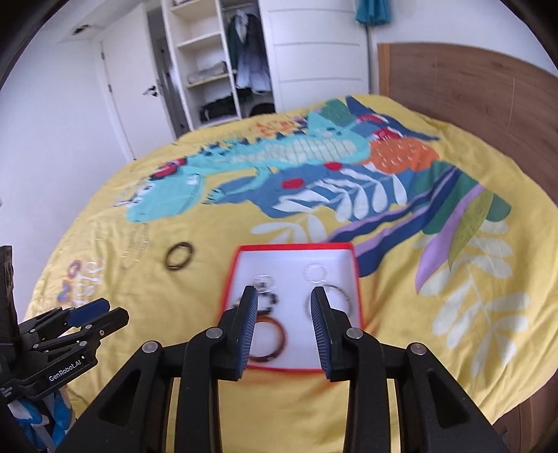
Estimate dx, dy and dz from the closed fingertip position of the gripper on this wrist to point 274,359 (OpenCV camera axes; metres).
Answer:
(-0.014, 0.134, 0.139)

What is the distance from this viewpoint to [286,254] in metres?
0.384

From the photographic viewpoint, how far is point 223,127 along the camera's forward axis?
1084 mm

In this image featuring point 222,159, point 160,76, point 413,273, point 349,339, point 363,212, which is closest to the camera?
point 349,339

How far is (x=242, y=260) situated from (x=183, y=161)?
2.166ft

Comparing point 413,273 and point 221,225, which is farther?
point 221,225

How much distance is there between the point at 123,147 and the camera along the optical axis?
6.009ft

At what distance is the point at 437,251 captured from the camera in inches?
12.82

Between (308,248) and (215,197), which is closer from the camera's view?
(308,248)

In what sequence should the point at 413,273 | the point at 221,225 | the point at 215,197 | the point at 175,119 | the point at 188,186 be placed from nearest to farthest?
the point at 413,273
the point at 221,225
the point at 215,197
the point at 188,186
the point at 175,119

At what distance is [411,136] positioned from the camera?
21.48 inches

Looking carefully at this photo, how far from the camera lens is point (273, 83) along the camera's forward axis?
1233 millimetres

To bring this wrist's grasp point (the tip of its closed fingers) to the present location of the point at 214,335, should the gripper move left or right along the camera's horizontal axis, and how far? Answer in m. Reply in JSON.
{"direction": "left", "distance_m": 0.028}

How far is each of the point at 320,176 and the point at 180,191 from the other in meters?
0.449

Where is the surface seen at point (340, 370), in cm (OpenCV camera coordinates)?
(2.0, 4.7, 6.4)

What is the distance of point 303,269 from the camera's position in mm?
373

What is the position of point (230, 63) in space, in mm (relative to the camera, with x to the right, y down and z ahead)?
(-389, -1263, 1150)

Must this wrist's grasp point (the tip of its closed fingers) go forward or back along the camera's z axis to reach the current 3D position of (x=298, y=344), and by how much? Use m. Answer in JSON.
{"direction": "forward", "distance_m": 0.152}

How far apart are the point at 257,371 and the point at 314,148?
2.225ft

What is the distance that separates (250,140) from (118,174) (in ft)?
2.905

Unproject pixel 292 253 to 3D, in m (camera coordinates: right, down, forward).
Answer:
(0.016, 0.028, 0.382)

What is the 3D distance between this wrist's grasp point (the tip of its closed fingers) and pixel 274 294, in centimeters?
22.2

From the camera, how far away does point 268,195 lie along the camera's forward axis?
53.5 centimetres

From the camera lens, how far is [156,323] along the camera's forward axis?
0.322m

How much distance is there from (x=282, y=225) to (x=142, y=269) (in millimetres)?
345

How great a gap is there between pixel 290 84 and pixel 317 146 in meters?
0.944

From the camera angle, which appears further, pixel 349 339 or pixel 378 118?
pixel 378 118
